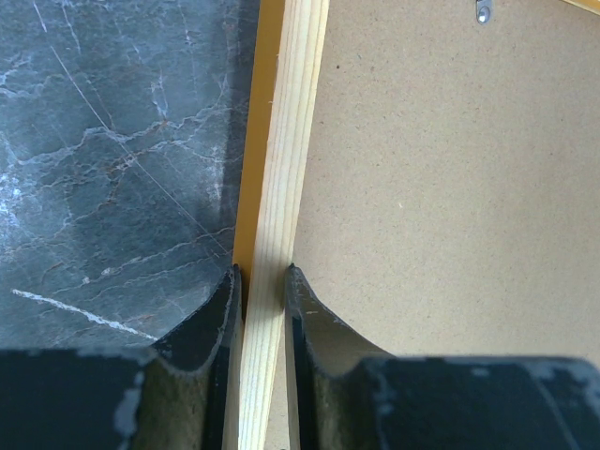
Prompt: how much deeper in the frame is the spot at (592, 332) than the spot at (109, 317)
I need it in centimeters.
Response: Roughly 15.1 cm.

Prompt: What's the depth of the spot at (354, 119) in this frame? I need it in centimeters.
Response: 15.5 cm or so.

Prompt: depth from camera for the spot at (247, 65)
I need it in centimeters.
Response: About 13.5 cm.

